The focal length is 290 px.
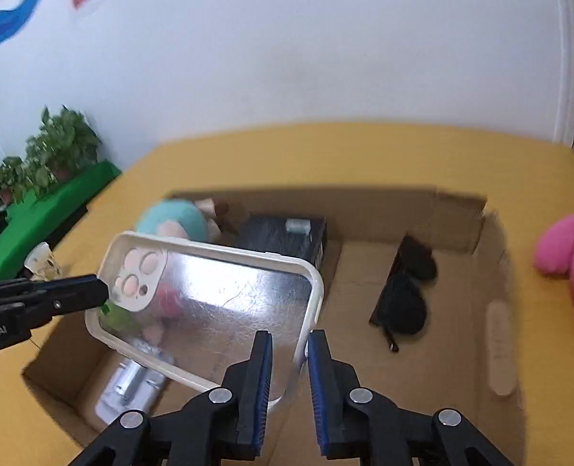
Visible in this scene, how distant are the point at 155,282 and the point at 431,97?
30.24 inches

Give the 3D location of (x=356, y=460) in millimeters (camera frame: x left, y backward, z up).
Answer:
(-57, -179, -182)

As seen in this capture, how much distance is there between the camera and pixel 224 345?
134 millimetres

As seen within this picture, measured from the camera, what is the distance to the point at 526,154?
502 mm

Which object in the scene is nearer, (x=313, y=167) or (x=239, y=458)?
(x=239, y=458)

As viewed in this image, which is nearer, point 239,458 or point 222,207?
point 239,458

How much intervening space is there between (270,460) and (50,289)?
214 mm

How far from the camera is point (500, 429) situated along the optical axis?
13.2 centimetres

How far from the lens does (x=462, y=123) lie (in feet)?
2.144

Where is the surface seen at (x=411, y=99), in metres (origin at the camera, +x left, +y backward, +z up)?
(-0.325, -0.669, 0.360)

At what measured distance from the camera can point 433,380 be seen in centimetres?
21.7

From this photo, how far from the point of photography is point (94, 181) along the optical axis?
43.02 inches

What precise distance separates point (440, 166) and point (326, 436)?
56.0 centimetres

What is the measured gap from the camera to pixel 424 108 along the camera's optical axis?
67.3 cm

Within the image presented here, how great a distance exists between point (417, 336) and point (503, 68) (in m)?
0.721

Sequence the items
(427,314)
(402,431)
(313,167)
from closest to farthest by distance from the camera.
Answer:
(402,431)
(427,314)
(313,167)

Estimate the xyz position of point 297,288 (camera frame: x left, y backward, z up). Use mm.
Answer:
(-5, -137, -26)

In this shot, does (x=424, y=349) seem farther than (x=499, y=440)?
Yes

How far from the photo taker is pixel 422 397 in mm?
208

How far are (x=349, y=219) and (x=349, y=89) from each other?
1.697 ft

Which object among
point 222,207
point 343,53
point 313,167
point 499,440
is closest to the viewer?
point 499,440

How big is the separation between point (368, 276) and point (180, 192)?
11.65 inches

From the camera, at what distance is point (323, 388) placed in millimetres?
77
